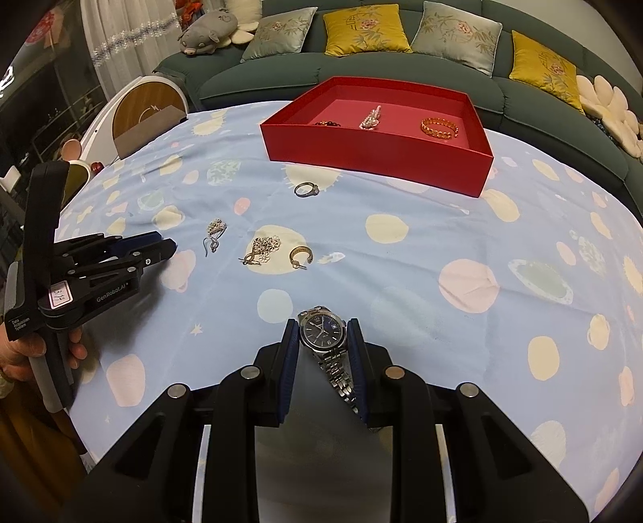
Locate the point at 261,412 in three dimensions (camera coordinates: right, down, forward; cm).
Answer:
(-1.8, 4.6, 6.3)

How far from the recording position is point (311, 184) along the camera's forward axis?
9.11 inches

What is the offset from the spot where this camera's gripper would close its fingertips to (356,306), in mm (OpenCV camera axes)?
(21, -7, 26)

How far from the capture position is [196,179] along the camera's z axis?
27.6 cm

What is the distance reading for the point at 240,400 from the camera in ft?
0.204

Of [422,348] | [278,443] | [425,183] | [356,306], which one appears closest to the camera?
[278,443]

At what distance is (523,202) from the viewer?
194 millimetres

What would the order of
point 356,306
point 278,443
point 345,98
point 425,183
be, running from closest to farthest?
point 278,443 → point 356,306 → point 425,183 → point 345,98

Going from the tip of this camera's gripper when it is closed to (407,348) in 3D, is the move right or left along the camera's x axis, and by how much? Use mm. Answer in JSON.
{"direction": "right", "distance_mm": 50}

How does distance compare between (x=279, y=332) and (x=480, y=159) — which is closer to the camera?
(x=279, y=332)

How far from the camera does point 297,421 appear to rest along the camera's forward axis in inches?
4.57

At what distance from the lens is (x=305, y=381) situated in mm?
130

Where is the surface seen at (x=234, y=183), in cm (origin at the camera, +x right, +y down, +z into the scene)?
(-9.6, -8.5, 25.2)

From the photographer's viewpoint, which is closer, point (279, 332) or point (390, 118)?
point (279, 332)

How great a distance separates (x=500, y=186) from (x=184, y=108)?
142.6cm

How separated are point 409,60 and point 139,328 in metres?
1.125

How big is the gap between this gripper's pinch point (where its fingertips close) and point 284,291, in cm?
5.0

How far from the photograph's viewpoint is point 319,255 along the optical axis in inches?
7.19

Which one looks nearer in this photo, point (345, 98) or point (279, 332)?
point (279, 332)

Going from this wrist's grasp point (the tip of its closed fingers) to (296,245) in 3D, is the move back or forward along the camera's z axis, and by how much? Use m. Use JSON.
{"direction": "forward", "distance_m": 0.062}

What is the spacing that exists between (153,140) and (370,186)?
559 millimetres

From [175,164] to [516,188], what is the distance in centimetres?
46.6

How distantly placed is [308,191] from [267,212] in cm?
4.3

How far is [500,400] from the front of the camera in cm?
10.3

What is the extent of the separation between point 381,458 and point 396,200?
0.640ft

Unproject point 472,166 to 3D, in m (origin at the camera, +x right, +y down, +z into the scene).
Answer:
(0.135, -0.084, 0.180)

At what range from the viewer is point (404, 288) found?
0.158 metres
